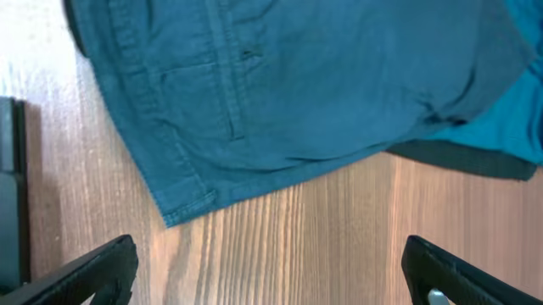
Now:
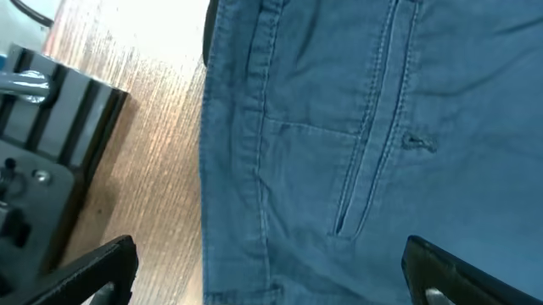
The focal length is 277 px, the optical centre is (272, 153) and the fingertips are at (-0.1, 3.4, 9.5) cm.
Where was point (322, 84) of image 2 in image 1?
[174, 37]
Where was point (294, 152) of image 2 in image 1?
[178, 91]
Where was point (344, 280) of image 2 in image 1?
[253, 164]
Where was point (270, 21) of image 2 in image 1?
[118, 6]
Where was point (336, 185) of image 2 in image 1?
[215, 101]
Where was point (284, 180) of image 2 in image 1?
[181, 114]
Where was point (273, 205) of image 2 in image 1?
[182, 136]
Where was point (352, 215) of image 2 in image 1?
[235, 118]
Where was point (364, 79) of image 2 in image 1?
[198, 25]
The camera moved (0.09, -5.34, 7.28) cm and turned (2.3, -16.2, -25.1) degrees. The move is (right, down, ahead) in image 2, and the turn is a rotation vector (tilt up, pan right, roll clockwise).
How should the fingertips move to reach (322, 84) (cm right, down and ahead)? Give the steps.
Same point in image 1: (174, 37)
Lens distortion: small
Without the rotation = (174, 37) rotated by (-2.3, 16.2, 25.1) degrees = (307, 40)
Parallax in y = 40 − 84 = -44 px
Pixels from centre = 40 − 153 = -113 px
Depth = (focal length × move down − pixels from centre × move ahead) ÷ parallax = (277 × (-5.34) − (-113) × 7.28) ÷ (-44) = (-1479.18 − (-822.64)) ÷ (-44) = -656.54 ÷ (-44) = 14.9 cm
Right of the camera = (x − centre x) × depth ÷ focal length = (322 − 272) × 14.9 ÷ 277 = 2.7 cm
Down from the camera = (y − centre y) × depth ÷ focal length = (84 − 153) × 14.9 ÷ 277 = -3.7 cm
From the fingertips = (right, down, depth) − fingertips = (2.7, -3.7, 14.9) − (-0.1, 3.4, 9.5) = (2.8, -7.1, 5.4) cm
Between the fingers? no
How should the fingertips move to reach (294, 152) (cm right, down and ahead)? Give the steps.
Same point in image 1: (178, 91)
Lens distortion: small
Without the rotation = (178, 91) rotated by (-2.3, 16.2, 25.1) degrees = (288, 89)
Parallax in y = 89 − 152 = -63 px
Pixels from centre = 89 − 153 = -64 px
Depth = (focal length × move down − pixels from centre × move ahead) ÷ parallax = (277 × (-5.34) − (-64) × 7.28) ÷ (-63) = (-1479.18 − (-465.92)) ÷ (-63) = -1013.26 ÷ (-63) = 16.1 cm
Right of the camera = (x − centre x) × depth ÷ focal length = (294 − 272) × 16.1 ÷ 277 = 1.3 cm
Down from the camera = (y − centre y) × depth ÷ focal length = (152 − 153) × 16.1 ÷ 277 = -0.1 cm
From the fingertips = (right, down, depth) − fingertips = (1.3, -0.1, 16.1) − (-0.1, 3.4, 9.5) = (1.4, -3.5, 6.6) cm
Between the fingers? no
